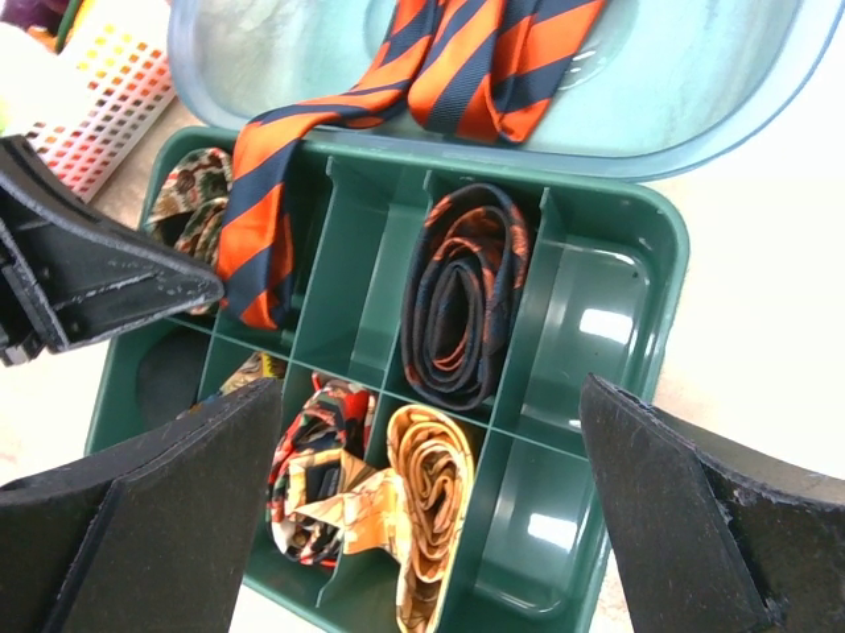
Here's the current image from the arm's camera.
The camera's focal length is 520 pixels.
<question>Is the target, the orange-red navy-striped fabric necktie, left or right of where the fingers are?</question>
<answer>right</answer>
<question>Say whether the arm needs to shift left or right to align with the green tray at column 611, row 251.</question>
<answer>right</answer>
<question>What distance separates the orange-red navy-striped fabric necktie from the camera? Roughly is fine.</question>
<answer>roughly 285 millimetres</answer>
